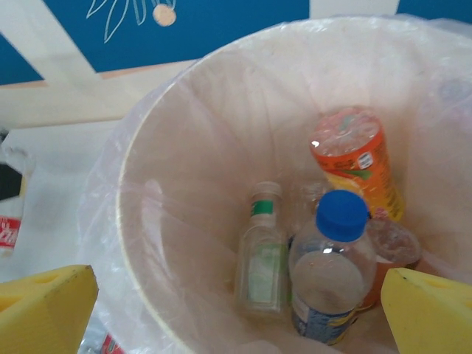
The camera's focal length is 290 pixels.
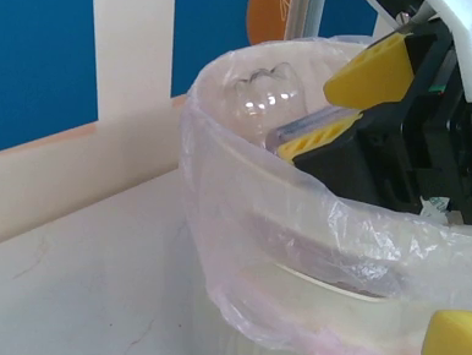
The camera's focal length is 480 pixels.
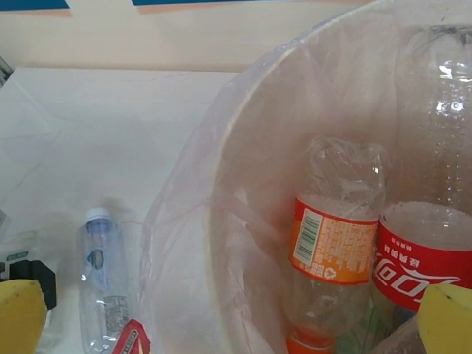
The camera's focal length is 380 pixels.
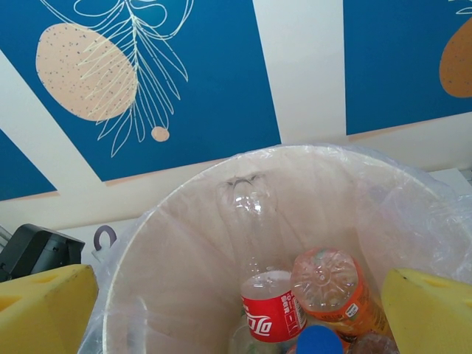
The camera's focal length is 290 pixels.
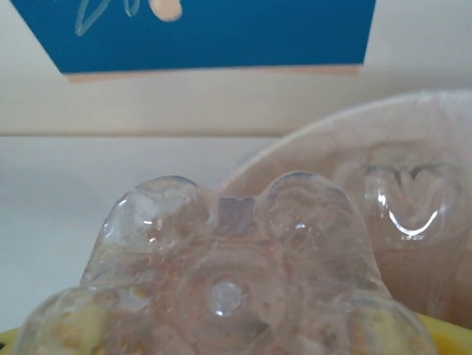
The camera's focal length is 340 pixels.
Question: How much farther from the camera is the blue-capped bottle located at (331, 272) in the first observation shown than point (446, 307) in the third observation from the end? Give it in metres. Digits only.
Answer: 0.111

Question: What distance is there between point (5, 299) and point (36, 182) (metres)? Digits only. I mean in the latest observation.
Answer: 0.191

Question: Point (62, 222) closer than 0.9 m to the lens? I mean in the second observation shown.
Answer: Yes.

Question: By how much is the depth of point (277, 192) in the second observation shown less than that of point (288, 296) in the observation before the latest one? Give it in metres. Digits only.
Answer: 0.047

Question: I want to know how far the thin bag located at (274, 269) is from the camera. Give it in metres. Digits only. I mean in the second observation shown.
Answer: 0.256

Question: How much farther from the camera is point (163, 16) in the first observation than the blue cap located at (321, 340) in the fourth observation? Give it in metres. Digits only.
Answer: 0.261

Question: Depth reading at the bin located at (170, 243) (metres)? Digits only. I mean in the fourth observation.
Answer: 0.284

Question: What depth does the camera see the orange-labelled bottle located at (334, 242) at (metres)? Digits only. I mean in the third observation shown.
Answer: 0.228

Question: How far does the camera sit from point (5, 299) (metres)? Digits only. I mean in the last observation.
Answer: 0.447

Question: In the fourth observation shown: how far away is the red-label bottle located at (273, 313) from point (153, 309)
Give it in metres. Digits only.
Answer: 0.112

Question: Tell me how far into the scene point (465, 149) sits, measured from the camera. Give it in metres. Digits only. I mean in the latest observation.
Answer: 0.158

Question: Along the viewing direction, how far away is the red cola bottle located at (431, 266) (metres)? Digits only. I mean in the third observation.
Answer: 0.219

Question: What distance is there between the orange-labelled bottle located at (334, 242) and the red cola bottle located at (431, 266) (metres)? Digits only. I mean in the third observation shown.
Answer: 0.055

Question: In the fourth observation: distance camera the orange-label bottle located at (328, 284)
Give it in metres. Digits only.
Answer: 0.260

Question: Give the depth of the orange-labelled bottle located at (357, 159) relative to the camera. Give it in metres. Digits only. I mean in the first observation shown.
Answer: 0.238

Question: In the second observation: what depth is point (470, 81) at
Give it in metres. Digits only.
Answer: 0.207

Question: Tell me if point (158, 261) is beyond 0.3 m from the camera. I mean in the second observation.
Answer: Yes.

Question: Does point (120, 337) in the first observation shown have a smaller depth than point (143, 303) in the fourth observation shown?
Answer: Yes.

